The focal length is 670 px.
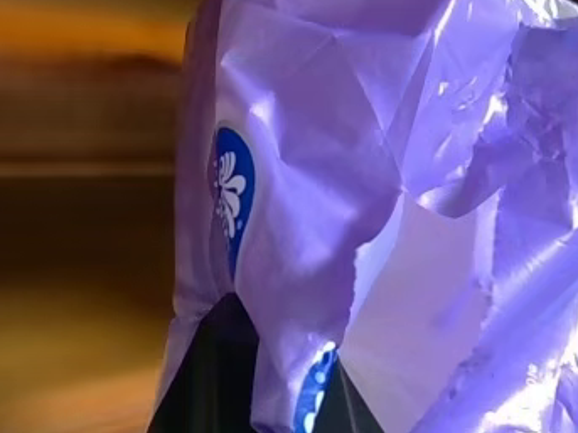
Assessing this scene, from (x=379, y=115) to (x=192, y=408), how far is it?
0.049 meters

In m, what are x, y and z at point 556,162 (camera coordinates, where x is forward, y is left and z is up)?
(0.123, -0.046, 0.009)

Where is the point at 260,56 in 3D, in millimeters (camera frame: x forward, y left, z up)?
(103, 5, 24)

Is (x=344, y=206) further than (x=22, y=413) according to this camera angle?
No

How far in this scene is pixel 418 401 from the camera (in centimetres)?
9.9

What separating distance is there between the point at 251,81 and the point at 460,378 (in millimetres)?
55

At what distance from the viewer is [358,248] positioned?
87mm

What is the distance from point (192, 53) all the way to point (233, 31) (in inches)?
0.62

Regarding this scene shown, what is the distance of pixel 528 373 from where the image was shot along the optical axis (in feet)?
0.368

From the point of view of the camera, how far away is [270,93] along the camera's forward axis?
0.328ft

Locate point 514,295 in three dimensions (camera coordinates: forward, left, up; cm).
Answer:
(11.1, -3.6, -1.3)

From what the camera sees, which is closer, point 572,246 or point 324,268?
point 324,268

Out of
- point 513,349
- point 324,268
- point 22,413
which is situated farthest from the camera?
point 22,413

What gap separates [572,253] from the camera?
12.1 cm

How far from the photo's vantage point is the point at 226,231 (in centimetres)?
9.6

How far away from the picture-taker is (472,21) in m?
0.116

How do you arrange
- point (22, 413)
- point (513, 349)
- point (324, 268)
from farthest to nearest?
point (22, 413), point (513, 349), point (324, 268)

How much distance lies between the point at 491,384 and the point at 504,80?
2.09 inches

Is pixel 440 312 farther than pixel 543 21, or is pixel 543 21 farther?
pixel 543 21

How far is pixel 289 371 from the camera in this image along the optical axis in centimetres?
7.8

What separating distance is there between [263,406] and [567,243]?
68mm

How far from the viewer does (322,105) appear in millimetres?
99
